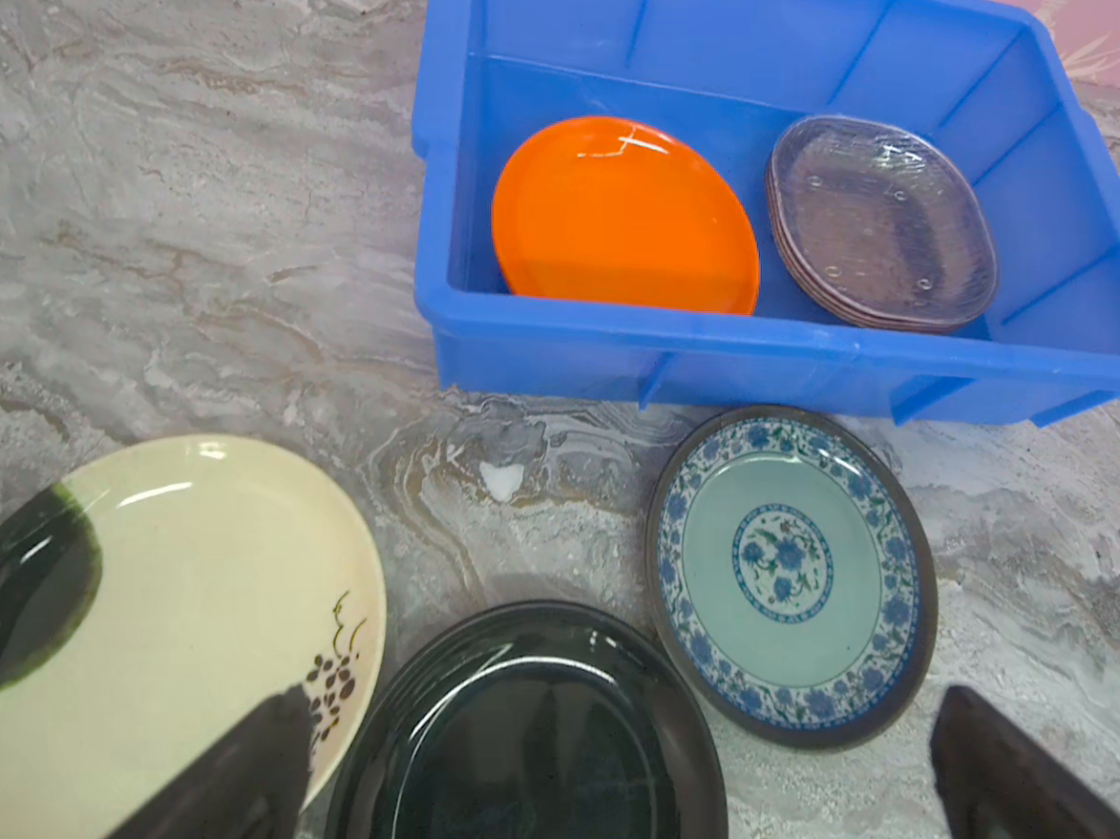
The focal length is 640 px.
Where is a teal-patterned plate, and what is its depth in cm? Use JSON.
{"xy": [791, 567], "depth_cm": 32.3}
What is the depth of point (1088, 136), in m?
0.369
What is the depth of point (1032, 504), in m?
0.376
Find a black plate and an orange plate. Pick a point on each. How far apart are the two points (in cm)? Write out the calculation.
Black plate: at (529, 782), depth ≈ 25.5 cm
Orange plate: at (619, 217), depth ≈ 36.2 cm
Difference across the image ≈ 23.4 cm
Depth difference = 36.2 - 25.5 = 10.7 cm
Distance = √(difference across the image² + depth difference²) = √(23.4² + 10.7²) = 25.7 cm
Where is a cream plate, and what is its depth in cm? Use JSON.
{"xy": [179, 583], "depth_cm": 25.7}
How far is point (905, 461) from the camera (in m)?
0.368
